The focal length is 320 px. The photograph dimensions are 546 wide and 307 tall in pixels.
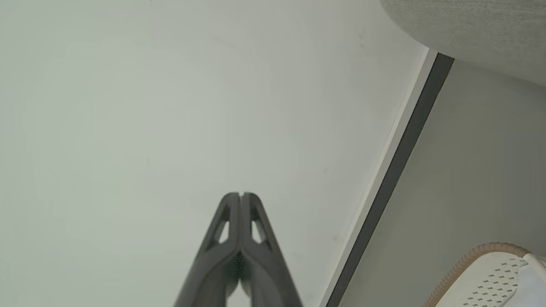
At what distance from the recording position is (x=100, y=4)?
539 millimetres

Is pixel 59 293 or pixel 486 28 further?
pixel 59 293

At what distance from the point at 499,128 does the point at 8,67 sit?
903mm

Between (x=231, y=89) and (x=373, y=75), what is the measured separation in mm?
296

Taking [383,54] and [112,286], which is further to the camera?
[112,286]

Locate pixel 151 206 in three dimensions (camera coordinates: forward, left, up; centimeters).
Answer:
(73.3, 30.0, -12.8)

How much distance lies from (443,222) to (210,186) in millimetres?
507

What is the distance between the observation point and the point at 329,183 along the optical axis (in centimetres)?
77.9

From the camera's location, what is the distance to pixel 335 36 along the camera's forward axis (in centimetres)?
63.1

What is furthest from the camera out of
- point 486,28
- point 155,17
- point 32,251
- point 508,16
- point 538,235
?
point 32,251

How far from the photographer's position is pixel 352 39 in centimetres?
63.9

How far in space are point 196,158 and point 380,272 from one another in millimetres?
560

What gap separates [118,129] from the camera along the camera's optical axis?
0.64 m

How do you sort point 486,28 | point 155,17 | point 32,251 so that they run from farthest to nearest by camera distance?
point 32,251
point 155,17
point 486,28

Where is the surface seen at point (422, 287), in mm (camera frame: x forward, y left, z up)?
(675, -323, -291)

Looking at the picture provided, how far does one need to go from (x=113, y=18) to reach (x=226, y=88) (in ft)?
0.78

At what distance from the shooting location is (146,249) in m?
0.79

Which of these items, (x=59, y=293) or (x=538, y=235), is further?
(x=59, y=293)

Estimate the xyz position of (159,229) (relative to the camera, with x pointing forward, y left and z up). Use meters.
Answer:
(0.765, 0.293, -0.194)

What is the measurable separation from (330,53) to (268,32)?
12.9cm

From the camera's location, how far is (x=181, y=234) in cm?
78.2

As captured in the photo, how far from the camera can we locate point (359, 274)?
905 mm

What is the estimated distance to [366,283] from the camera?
2.833ft
